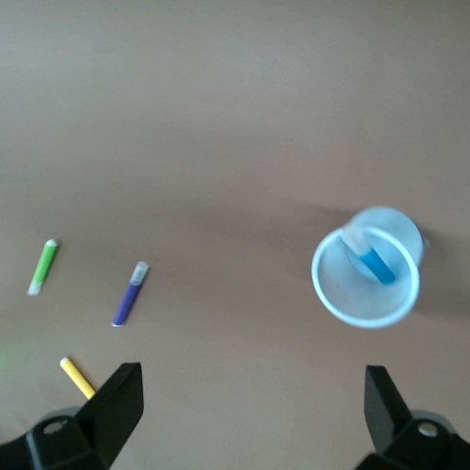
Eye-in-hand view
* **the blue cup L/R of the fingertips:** right
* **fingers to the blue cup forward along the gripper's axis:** 19.7 centimeters
